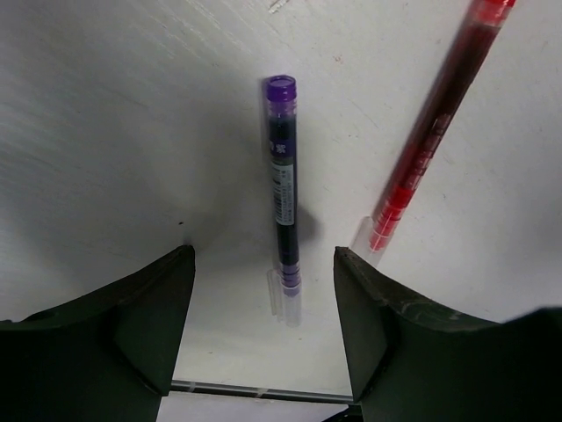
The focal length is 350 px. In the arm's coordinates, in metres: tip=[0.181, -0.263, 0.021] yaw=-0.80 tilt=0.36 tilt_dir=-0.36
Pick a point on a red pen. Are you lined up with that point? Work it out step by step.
Red pen: at (486, 15)
Spot straight below the gripper: (256, 239)
Gap right in the image ≈ 0.077 m
Gap up in the image ≈ 0.086 m
Image right, in the arm's axes = (cos(yaw), sin(yaw)) = (cos(-0.80), sin(-0.80)) = (0.697, -0.717)
Image up, in the arm's axes = (-sin(yaw), cos(yaw)) = (0.717, 0.697)
Move = gap right * image right + gap up * image up = 0.077 * (0.697, -0.717) + 0.086 * (0.717, 0.697) = (0.115, 0.005) m
New position = tip + move = (0.181, -0.263) + (0.115, 0.005) = (0.296, -0.258) m
Length of the move = sqrt(0.115^2 + 0.005^2) = 0.115 m
Lined up (within 0.02 m)? 0.115 >= 0.02, so no
